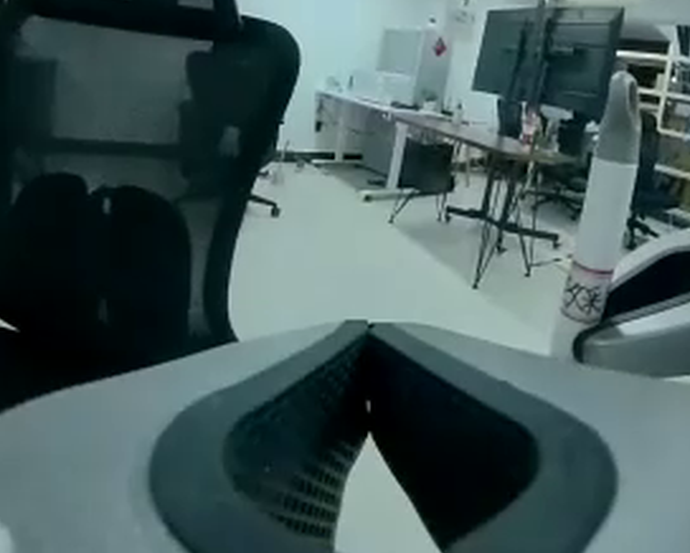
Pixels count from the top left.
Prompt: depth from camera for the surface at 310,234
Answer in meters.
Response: ~2.24m

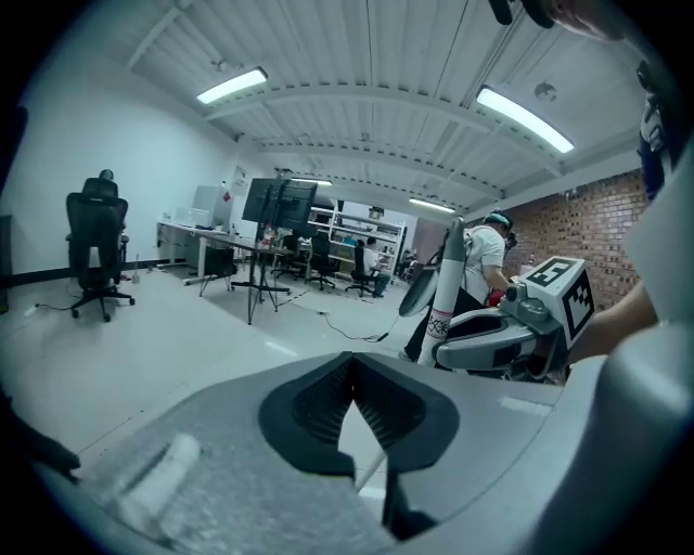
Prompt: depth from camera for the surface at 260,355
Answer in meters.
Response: ~1.04m

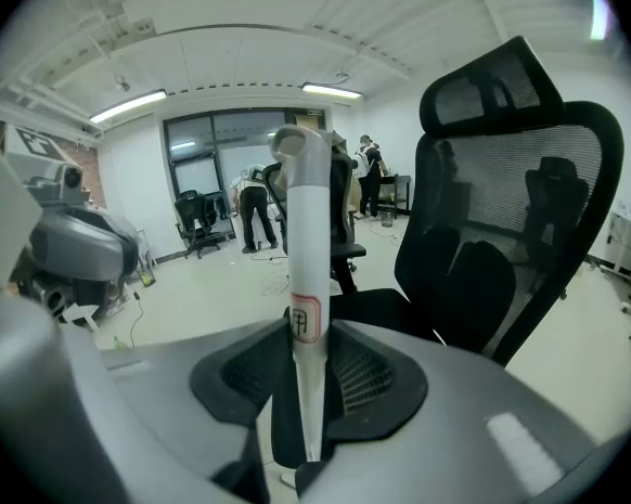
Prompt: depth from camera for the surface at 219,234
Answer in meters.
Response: ~2.85m

